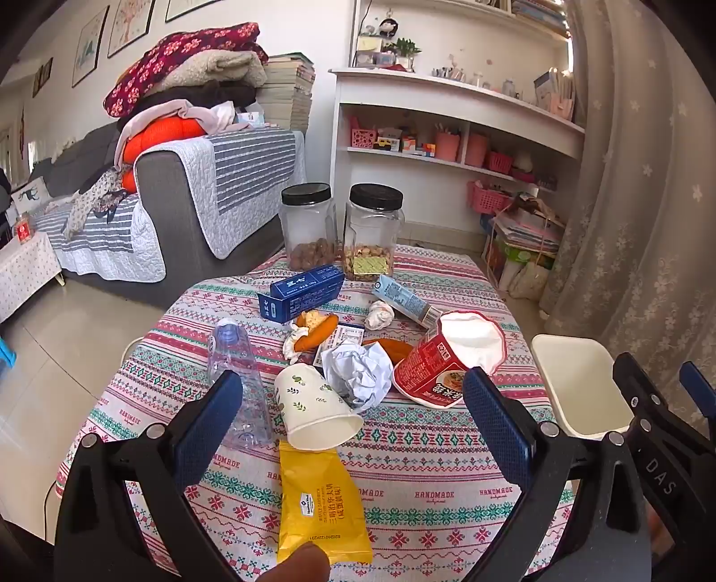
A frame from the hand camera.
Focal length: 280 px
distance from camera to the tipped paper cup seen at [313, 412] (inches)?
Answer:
Around 8.8 inches.
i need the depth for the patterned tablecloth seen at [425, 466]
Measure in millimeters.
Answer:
Roughly 235 millimeters from the viewpoint.
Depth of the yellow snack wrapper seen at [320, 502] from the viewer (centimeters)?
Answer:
About 19.1 centimeters from the camera.
